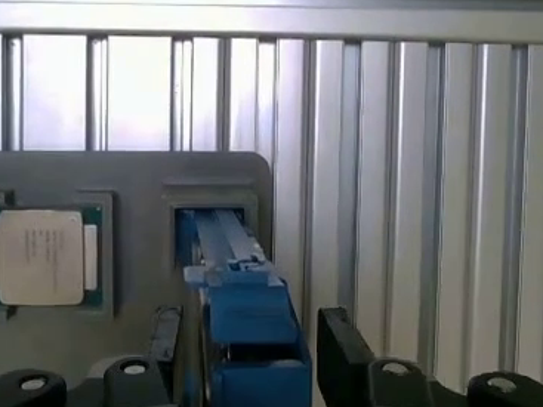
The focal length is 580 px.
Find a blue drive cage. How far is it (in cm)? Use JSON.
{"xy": [256, 354], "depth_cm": 11.7}
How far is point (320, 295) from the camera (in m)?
0.276
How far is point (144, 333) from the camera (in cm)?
26.7
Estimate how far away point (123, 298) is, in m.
0.267
